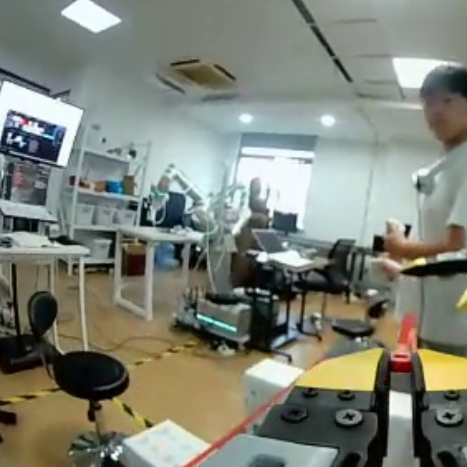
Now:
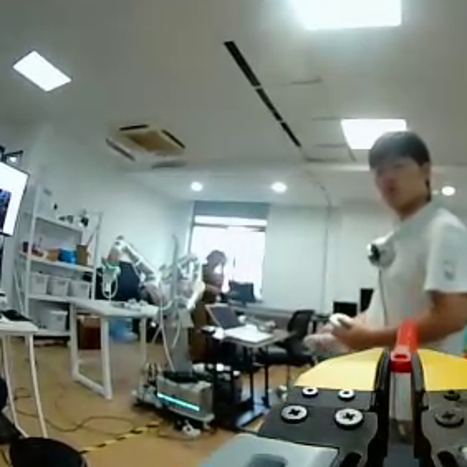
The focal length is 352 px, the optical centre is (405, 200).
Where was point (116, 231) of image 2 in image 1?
[166, 160]
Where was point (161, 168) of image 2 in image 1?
[211, 100]
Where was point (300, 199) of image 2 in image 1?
[349, 133]
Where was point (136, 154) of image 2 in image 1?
[186, 88]
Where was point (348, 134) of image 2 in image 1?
[400, 72]
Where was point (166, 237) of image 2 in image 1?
[214, 166]
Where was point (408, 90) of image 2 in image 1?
[461, 35]
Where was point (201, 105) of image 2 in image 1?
[254, 40]
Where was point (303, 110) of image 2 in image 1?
[356, 47]
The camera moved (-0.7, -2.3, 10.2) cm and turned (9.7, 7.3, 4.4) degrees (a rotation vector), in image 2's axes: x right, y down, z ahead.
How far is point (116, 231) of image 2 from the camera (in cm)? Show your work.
Match in image 1: (166, 160)
Lens distortion: too large to triangulate
Depth ≈ 375.7 cm
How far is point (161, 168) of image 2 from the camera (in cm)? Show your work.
Match in image 1: (211, 100)
Lens distortion: too large to triangulate
Depth ≈ 380.2 cm
